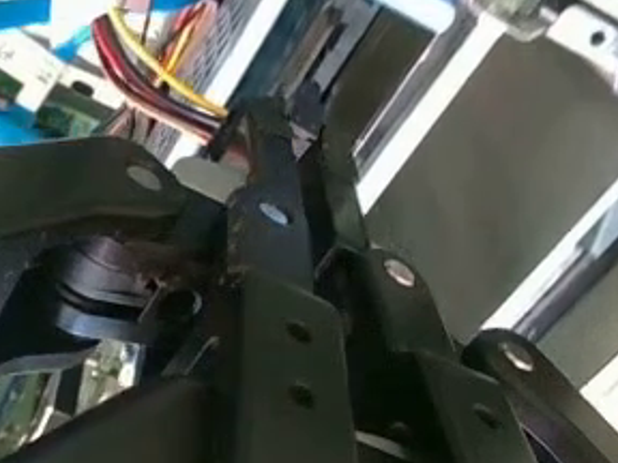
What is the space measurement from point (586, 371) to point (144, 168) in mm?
128

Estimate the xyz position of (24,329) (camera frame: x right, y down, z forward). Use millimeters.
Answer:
(-35, 12, 103)

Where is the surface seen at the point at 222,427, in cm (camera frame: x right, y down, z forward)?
(-0.8, 1.8, 7.7)

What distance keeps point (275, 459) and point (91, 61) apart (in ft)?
0.890

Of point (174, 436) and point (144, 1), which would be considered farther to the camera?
point (144, 1)

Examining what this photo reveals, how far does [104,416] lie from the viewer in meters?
0.076

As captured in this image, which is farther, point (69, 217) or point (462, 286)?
point (462, 286)

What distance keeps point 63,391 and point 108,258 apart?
0.243m

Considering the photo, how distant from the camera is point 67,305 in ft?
0.348

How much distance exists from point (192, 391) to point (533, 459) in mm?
37

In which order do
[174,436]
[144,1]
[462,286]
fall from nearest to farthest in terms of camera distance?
[174,436], [144,1], [462,286]

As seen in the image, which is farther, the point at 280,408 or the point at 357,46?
the point at 357,46

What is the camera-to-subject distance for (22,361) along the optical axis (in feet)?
0.339

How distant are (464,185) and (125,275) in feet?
0.611

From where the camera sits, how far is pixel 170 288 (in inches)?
4.34

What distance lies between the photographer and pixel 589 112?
22.1 cm

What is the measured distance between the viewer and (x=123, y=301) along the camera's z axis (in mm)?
109

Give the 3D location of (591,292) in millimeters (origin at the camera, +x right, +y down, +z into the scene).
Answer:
(59, 13, 186)

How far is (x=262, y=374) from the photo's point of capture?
82mm

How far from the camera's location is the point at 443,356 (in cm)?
11.4

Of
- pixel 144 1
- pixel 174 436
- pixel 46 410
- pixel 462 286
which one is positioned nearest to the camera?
pixel 174 436

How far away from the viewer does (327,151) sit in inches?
6.05
